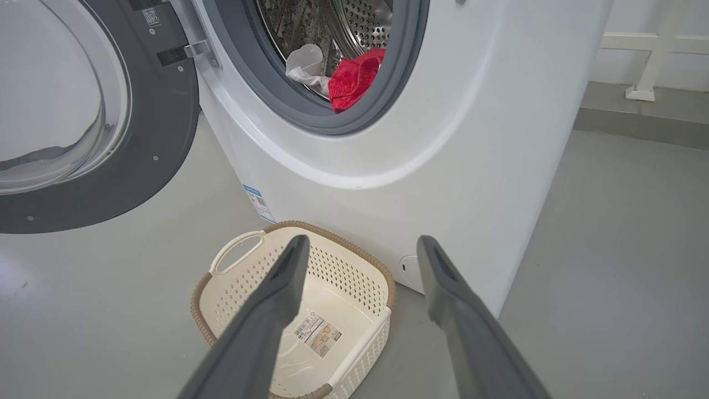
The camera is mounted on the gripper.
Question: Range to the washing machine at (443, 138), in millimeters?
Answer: 268 mm.

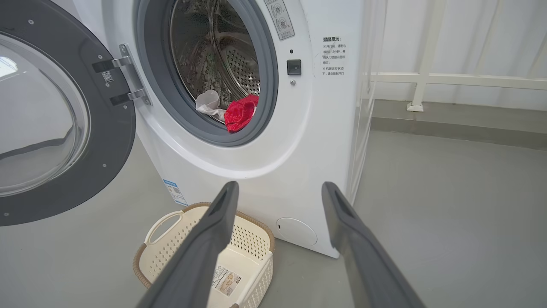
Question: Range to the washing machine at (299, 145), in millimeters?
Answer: 366 mm.

